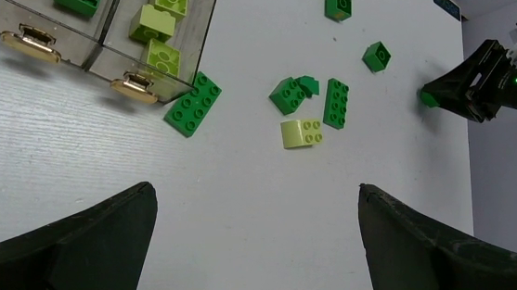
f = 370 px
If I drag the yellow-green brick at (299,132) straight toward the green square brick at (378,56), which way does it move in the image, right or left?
Right

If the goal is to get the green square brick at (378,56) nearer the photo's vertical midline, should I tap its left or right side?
Right

